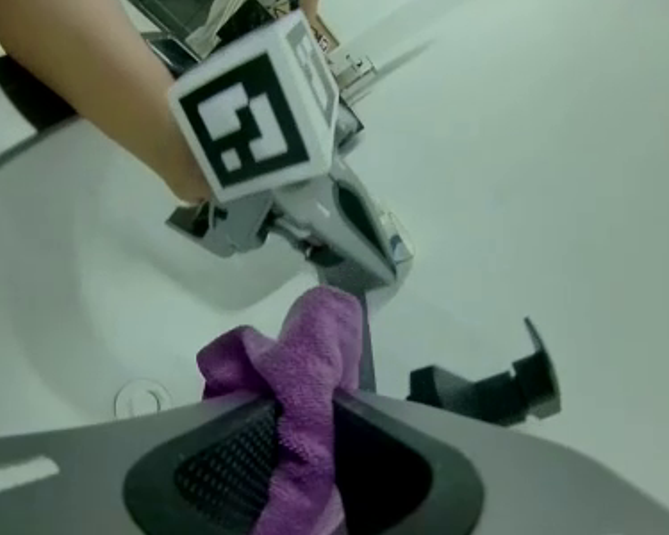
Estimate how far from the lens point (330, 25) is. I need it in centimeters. 136.2 centimeters
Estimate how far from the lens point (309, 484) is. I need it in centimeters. 8.2 centimeters
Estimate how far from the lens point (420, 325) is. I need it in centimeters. 34.2 centimeters
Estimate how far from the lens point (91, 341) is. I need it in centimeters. 21.9 centimeters
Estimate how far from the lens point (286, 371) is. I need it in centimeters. 10.1 centimeters
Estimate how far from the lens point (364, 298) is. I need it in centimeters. 41.8 centimeters
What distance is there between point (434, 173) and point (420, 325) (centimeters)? 30.5 centimeters
